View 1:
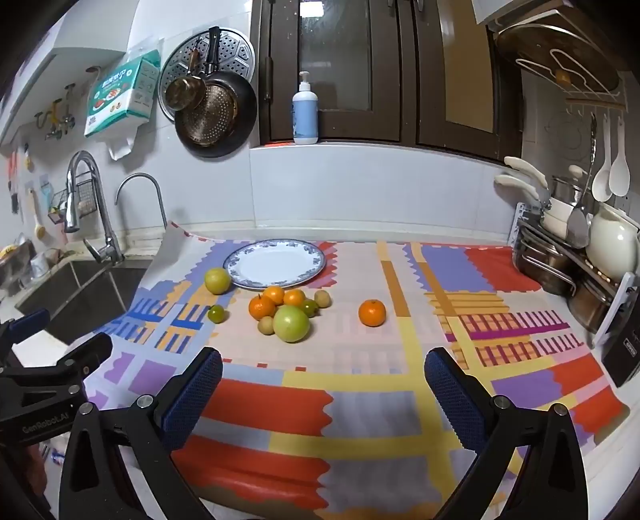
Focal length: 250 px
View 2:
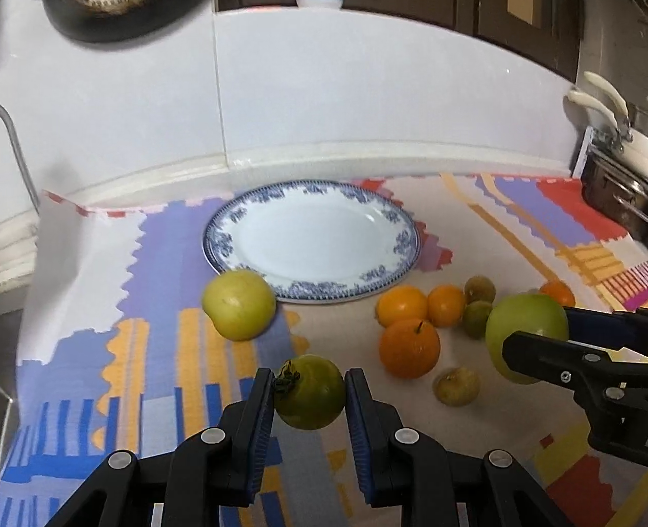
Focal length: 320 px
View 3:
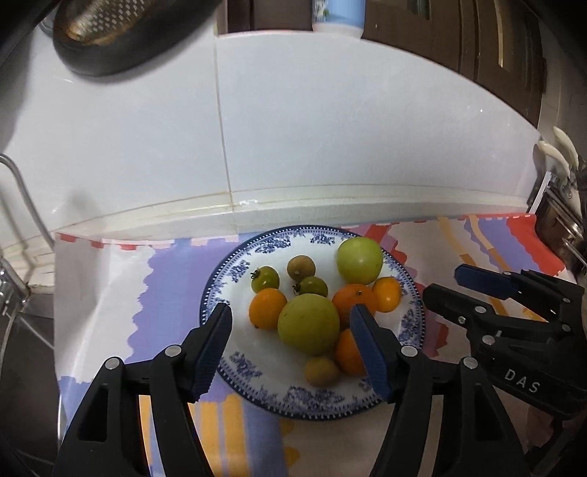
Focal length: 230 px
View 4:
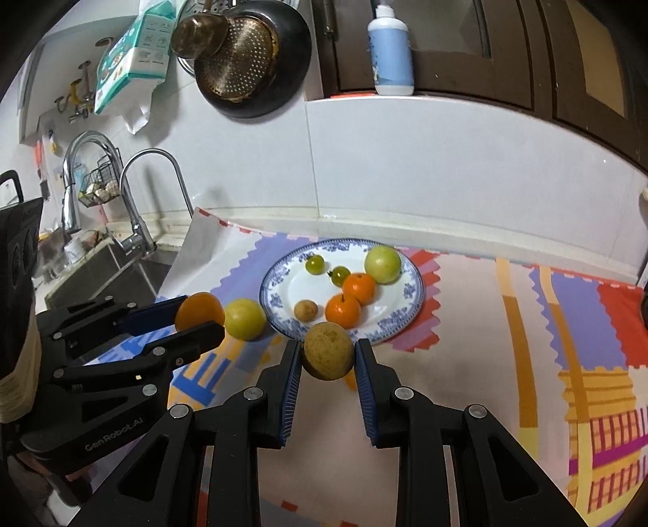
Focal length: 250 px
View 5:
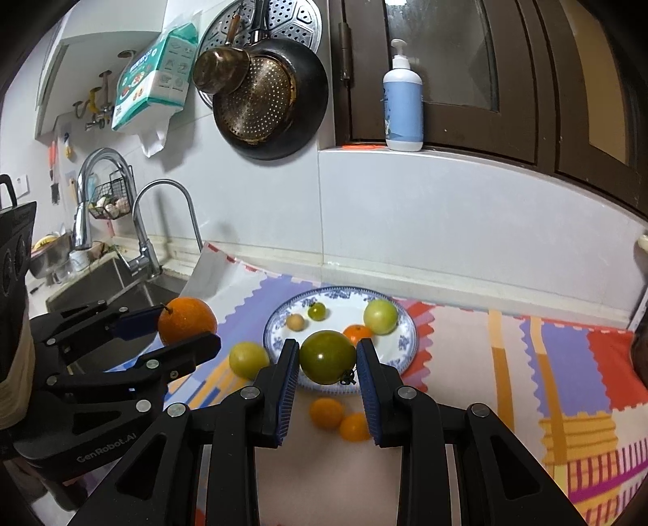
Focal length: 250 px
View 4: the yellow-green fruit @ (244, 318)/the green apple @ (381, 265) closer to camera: yellow-green fruit
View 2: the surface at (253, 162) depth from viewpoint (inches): 15
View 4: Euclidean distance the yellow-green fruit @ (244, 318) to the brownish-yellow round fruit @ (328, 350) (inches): 7
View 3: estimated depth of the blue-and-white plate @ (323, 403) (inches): 5
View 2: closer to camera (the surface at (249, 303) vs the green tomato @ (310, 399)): green tomato @ (310, 399)
